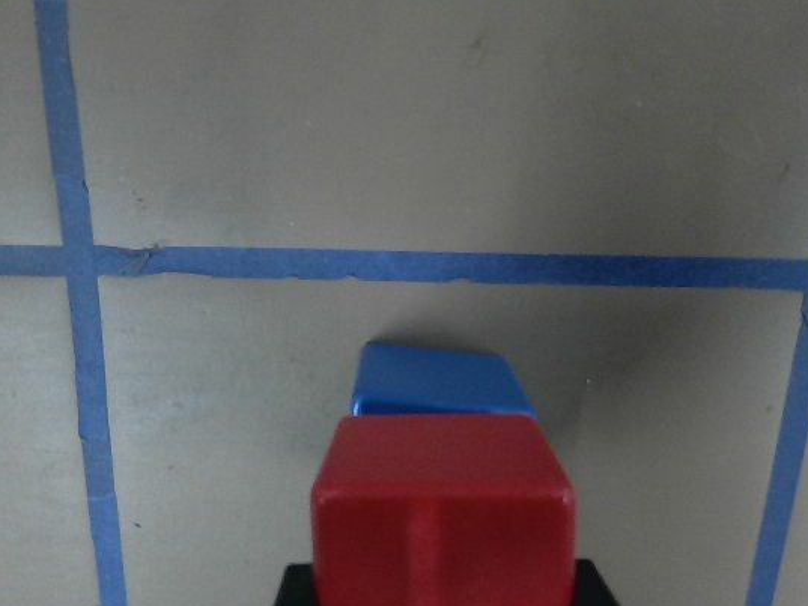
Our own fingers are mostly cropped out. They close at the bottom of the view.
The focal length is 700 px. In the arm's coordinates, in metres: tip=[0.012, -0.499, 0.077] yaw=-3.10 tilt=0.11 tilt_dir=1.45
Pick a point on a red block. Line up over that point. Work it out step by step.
Red block: pixel (441, 575)
Going straight down, the gripper lands at: (436, 599)
Error right in the picture ≈ 0.000 m
Error up in the picture ≈ 0.019 m
Picture right, in the arm's axes = (cos(yaw), sin(yaw)) = (cos(-3.10), sin(-3.10)) = (-0.999, -0.042)
Picture up, in the arm's axes = (-sin(yaw), cos(yaw)) = (0.042, -0.999)
Move = error right · picture right + error up · picture up = 0.000 · (-0.999, -0.042) + 0.019 · (0.042, -0.999) = (0.001, -0.019) m
Target = tip + move = (0.012, -0.499) + (0.001, -0.019) = (0.013, -0.518) m
Length of the move = √(0.001² + (-0.019)²) = 0.019 m
Lined up before moving (within 0.02 m)? 0.019 < 0.02, so yes
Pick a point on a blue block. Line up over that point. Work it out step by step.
Blue block: pixel (435, 381)
Going straight down, the gripper lands at: (436, 599)
Error right in the picture ≈ 0.003 m
Error up in the picture ≈ 0.038 m
Picture right, in the arm's axes = (cos(yaw), sin(yaw)) = (cos(-3.10), sin(-3.10)) = (-0.999, -0.042)
Picture up, in the arm's axes = (-sin(yaw), cos(yaw)) = (0.042, -0.999)
Move = error right · picture right + error up · picture up = 0.003 · (-0.999, -0.042) + 0.038 · (0.042, -0.999) = (-0.001, -0.038) m
Target = tip + move = (0.012, -0.499) + (-0.001, -0.038) = (0.011, -0.537) m
Length of the move = √((-0.001)² + (-0.038)²) = 0.038 m
Lined up before moving (within 0.02 m)? 0.038 ≥ 0.02, so no
